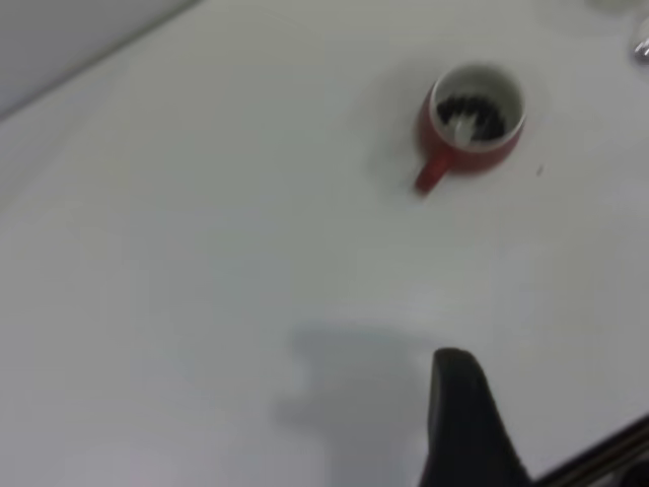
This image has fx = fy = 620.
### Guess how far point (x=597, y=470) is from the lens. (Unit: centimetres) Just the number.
56.4

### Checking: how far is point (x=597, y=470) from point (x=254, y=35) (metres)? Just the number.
0.537

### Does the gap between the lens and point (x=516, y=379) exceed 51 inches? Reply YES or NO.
NO

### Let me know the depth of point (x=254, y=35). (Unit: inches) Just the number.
25.6

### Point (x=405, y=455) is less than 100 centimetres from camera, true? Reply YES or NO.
YES

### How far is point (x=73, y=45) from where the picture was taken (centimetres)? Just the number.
63.2

